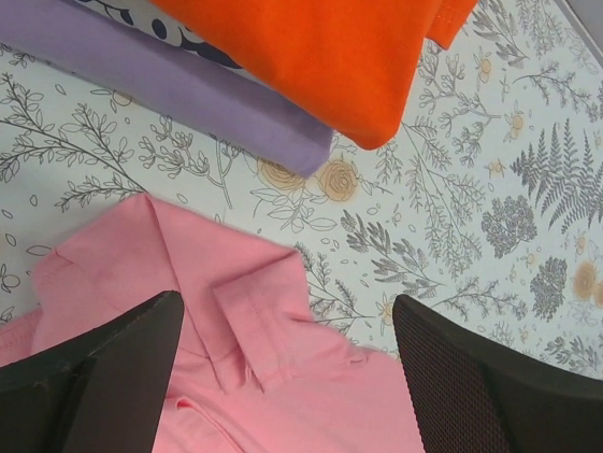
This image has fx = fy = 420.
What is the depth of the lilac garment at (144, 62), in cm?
20.7
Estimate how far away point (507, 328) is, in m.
0.38
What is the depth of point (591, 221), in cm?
41.8
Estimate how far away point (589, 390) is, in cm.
6.6
